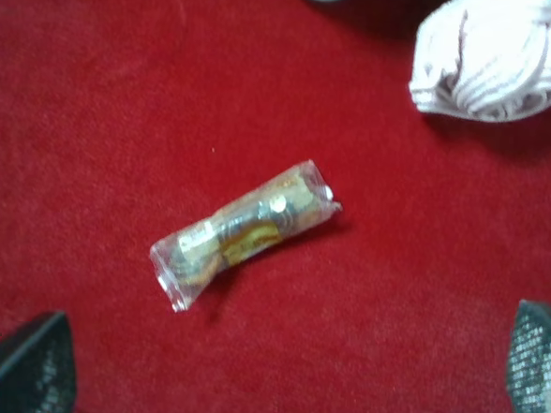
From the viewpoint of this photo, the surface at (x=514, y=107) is 0.385 m away.
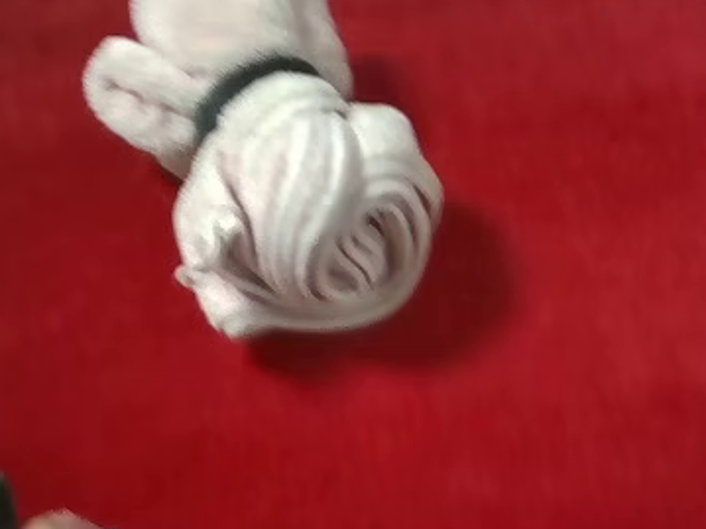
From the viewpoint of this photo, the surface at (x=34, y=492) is 0.451 m away.
